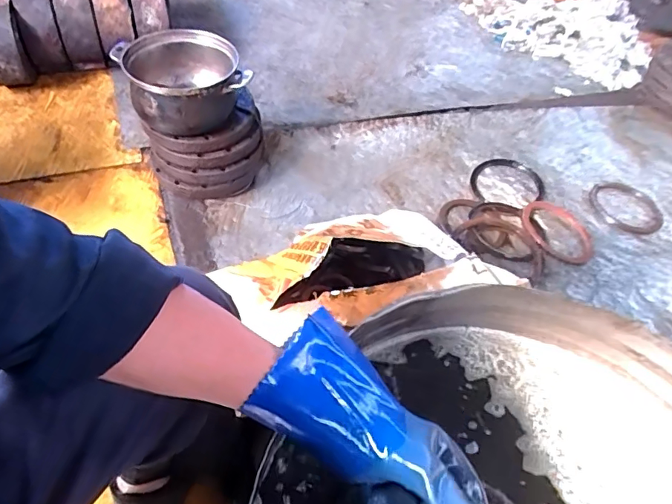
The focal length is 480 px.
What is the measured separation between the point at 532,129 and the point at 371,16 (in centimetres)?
64.5

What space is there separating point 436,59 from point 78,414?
4.467 ft

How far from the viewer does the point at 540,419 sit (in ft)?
1.81

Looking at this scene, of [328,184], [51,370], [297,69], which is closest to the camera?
[51,370]

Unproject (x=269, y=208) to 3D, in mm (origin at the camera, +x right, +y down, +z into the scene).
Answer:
(-145, -95, 1011)

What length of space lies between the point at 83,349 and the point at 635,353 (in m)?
0.55

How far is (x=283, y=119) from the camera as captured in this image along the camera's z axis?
3.964 ft

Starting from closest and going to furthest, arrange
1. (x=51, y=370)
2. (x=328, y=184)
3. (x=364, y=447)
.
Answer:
1. (x=51, y=370)
2. (x=364, y=447)
3. (x=328, y=184)

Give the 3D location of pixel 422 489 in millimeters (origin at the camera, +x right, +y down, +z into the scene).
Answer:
(59, 166, 347)

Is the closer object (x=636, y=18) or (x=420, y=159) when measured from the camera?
(x=420, y=159)

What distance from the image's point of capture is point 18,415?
34.5cm

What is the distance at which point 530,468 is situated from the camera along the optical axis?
1.711 feet

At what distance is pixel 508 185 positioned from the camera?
3.644 feet

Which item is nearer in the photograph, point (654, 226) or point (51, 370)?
point (51, 370)

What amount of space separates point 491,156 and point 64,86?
3.616ft

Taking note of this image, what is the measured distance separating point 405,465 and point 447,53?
1.32m

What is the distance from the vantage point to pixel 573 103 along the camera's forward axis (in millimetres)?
1296

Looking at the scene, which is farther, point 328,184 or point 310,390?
point 328,184

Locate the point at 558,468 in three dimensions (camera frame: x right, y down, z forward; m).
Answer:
(0.229, 0.223, 0.524)

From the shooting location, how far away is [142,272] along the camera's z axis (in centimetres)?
33.2

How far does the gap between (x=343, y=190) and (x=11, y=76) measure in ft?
2.82

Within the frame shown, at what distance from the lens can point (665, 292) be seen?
1.00 m

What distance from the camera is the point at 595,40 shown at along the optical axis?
1.39 m
